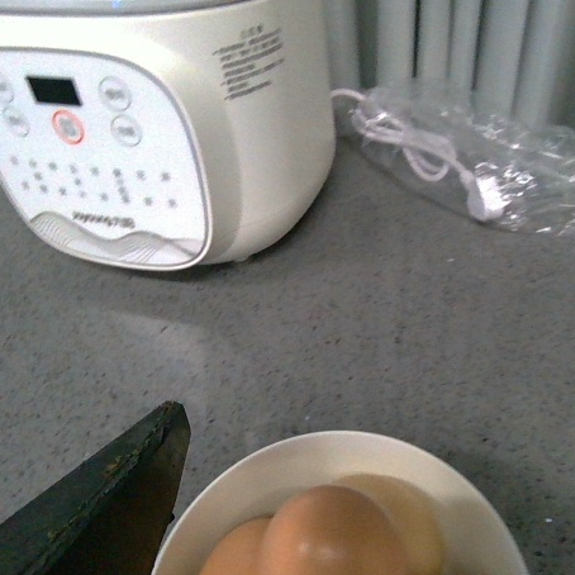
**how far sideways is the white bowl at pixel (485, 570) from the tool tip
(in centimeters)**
right by 3.9 cm

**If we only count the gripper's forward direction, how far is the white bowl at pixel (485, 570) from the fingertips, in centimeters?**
2.4 cm

